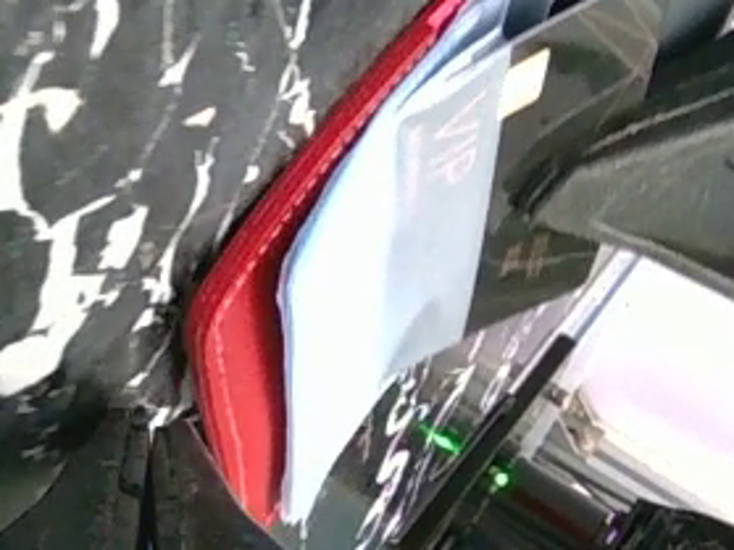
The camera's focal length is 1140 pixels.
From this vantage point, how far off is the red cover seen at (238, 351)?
15.4 centimetres

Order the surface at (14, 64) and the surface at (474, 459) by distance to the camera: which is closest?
the surface at (14, 64)

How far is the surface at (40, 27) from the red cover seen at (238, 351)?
7.3 centimetres

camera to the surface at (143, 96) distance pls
10.8 centimetres

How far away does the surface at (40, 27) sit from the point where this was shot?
8.8 centimetres

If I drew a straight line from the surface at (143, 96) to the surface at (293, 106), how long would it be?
3.7 centimetres

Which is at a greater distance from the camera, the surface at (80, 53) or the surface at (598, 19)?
the surface at (598, 19)

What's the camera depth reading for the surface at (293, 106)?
14.3 centimetres

